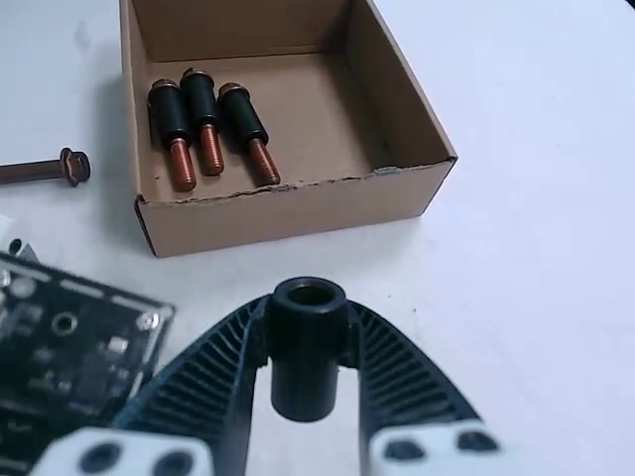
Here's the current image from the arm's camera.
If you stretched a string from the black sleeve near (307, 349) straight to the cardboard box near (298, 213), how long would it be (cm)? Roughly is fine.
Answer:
11
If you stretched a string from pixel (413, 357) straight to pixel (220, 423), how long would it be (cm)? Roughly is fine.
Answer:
5
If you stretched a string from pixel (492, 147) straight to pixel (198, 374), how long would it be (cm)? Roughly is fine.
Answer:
26
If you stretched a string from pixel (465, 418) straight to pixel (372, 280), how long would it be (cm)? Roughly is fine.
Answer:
15
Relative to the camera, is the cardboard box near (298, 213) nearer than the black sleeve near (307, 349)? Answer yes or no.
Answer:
no
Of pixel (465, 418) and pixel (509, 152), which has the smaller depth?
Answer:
pixel (465, 418)
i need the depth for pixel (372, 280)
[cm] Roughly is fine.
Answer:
23
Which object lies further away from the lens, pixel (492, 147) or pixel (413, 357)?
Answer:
pixel (492, 147)
